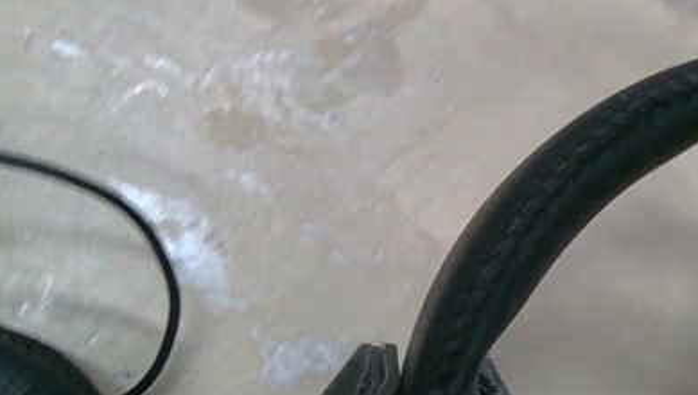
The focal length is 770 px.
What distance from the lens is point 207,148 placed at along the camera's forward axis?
0.673ft

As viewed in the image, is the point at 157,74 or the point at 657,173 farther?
the point at 657,173

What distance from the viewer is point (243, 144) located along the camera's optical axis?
20.7 centimetres

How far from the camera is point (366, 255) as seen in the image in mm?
206

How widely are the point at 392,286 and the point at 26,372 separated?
0.090 metres

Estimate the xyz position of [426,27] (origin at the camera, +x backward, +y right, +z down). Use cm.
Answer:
(-22.6, 2.3, -4.9)

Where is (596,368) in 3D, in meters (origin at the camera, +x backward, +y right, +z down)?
(-0.211, 0.071, 0.049)

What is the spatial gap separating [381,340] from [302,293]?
2.4cm

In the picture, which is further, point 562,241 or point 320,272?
point 320,272

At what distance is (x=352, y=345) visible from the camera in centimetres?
20.0

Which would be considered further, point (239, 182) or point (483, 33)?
point (483, 33)

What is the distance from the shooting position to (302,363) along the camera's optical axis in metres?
0.196

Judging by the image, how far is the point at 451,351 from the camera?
0.106 m

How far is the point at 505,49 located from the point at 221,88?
0.084 metres

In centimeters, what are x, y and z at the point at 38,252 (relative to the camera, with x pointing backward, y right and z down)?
(-19.1, -7.1, 1.3)

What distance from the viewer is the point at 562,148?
0.117 meters

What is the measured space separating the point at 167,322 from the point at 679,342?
14.5 centimetres

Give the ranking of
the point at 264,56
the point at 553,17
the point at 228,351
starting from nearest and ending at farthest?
1. the point at 228,351
2. the point at 264,56
3. the point at 553,17

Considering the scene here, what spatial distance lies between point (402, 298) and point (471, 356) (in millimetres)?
99

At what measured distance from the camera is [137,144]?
0.202 meters

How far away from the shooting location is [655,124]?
0.385 feet

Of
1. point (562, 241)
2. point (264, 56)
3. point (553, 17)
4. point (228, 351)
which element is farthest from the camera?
point (553, 17)

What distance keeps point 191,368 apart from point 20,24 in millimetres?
94
